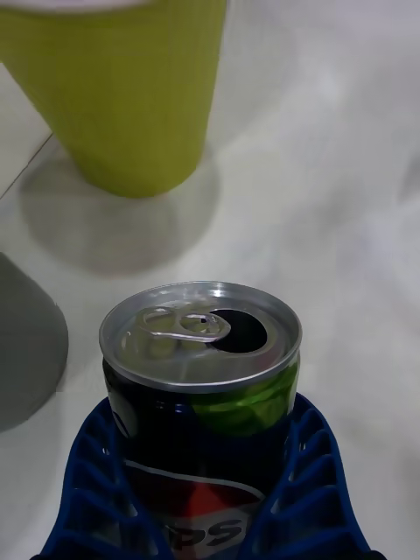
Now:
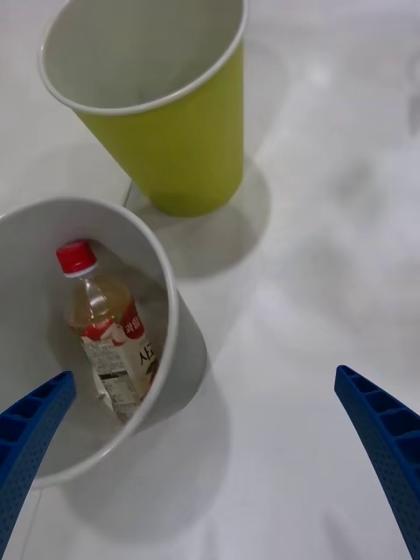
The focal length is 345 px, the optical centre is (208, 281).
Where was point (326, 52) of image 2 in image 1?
[346, 63]
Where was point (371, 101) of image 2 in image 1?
[370, 141]
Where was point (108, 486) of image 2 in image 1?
out of view
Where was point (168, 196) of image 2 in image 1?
[84, 158]
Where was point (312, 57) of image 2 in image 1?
[329, 62]
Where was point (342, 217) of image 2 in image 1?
[286, 262]
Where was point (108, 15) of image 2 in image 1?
out of view
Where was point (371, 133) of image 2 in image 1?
[356, 177]
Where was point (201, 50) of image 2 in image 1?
out of view
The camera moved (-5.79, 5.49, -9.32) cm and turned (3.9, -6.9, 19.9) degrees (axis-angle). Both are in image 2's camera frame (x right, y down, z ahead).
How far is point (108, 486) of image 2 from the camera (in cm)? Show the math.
Match in image 1: out of view, so can't triangulate
Estimated depth ~ 41.2 cm
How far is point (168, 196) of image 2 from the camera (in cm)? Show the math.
Match in image 1: (84, 158)
Lens distortion: small
With the camera's turn undone = (84, 158) rotated by (-3.9, 6.9, -19.9) degrees = (102, 227)
Parallax in x = 102 - 168 = -66 px
Pixels from centre = 102 - 208 = -106 px
Depth = (focal length * move right - pixels from centre * move ahead) / parallax = (345 * (-5.79) - (-106) * (-9.32)) / (-66) = (-1997.55 - 987.92) / (-66) = -2985.47 / (-66) = 45.2 cm
